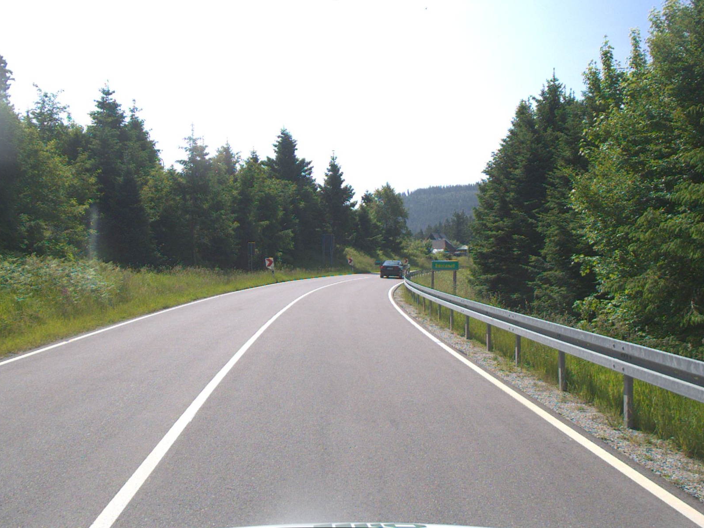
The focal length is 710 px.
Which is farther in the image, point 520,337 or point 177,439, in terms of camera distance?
point 520,337

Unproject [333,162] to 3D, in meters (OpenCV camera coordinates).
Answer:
(-2.05, -10.85, 79.77)

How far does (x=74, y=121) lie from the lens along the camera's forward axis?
52.6 metres

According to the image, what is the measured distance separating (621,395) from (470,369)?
2849 mm

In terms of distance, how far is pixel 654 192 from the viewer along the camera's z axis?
17.0 metres

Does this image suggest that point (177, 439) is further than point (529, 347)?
No

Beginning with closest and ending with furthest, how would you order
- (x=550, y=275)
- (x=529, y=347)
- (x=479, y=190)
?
(x=529, y=347) < (x=550, y=275) < (x=479, y=190)

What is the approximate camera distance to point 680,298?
1352 cm

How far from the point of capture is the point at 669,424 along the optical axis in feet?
21.6

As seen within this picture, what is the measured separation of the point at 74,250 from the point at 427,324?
862 inches

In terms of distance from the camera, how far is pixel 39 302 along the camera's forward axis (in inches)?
717

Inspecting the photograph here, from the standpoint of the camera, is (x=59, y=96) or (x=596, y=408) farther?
(x=59, y=96)

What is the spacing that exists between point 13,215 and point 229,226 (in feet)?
100

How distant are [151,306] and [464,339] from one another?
1077cm

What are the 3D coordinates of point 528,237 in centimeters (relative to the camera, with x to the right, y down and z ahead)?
(922, -133, 3737)

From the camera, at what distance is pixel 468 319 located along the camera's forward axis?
15.1 m

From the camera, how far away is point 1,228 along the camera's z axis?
2280cm

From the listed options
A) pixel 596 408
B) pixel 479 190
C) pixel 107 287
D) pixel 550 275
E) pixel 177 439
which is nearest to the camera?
pixel 177 439

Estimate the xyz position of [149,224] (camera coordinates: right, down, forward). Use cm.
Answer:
(-1259, -234, 4384)

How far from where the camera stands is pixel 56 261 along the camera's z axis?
24027mm

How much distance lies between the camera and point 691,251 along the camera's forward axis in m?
13.4

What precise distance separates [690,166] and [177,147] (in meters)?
35.6

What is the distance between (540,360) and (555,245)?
19.4m
